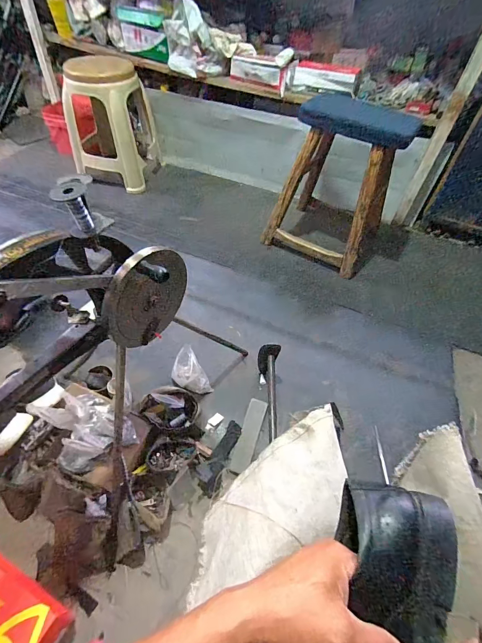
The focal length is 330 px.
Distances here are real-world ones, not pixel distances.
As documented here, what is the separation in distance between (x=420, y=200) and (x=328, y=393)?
0.855m

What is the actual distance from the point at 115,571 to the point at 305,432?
50.7 cm

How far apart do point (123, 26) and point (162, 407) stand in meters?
1.369

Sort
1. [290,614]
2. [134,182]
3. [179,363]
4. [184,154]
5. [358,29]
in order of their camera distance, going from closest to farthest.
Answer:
[290,614] → [179,363] → [358,29] → [134,182] → [184,154]

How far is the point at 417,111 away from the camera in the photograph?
3.525 feet

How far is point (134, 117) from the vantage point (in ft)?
4.823

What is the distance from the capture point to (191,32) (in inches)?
44.36

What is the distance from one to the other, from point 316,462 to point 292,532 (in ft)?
0.260

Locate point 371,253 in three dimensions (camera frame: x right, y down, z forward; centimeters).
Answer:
(45.3, -23.5, 113.7)

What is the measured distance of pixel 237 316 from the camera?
3.506 feet

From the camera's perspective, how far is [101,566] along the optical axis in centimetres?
62.0

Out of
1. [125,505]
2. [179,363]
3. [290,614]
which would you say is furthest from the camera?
[179,363]

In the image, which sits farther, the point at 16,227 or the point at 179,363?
the point at 16,227

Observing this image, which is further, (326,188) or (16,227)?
(326,188)

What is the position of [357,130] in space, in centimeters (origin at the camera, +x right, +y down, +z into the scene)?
(36.1, -59.0, 101.2)

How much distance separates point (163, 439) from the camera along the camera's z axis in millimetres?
740

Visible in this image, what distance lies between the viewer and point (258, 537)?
342 millimetres

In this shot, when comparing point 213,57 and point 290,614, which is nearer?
point 290,614

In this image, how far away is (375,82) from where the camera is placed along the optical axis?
1131 mm

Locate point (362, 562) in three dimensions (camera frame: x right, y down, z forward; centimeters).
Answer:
(10.3, 20.5, 27.8)

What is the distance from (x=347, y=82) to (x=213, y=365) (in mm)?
1040

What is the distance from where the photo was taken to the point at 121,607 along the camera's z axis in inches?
23.81

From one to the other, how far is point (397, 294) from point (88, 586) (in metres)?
1.129
